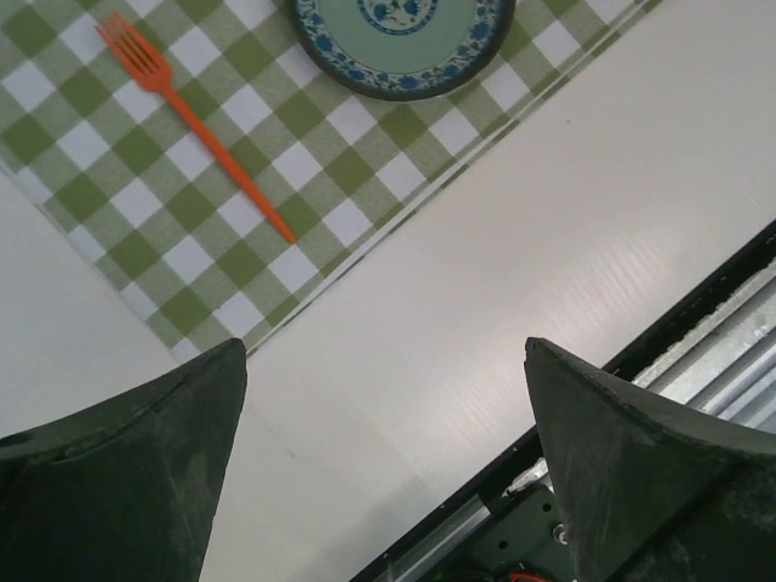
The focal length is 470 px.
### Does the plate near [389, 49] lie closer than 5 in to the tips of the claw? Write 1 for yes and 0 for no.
0

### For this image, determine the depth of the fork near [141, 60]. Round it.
about 12 in

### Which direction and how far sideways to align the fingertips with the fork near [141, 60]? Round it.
6 in left

